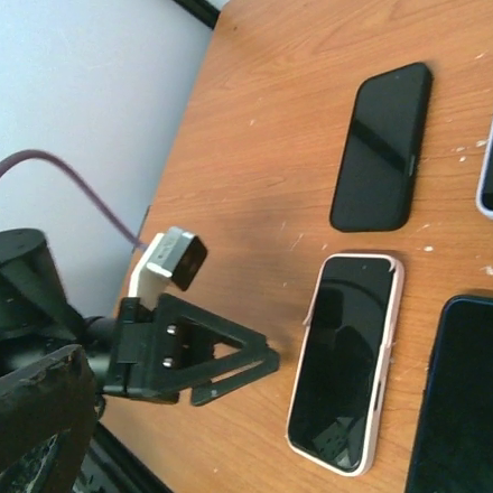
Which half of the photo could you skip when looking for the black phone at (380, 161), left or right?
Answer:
Left.
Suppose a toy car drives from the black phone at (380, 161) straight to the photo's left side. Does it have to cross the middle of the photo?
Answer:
Yes.
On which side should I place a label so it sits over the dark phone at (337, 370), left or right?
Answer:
Right.
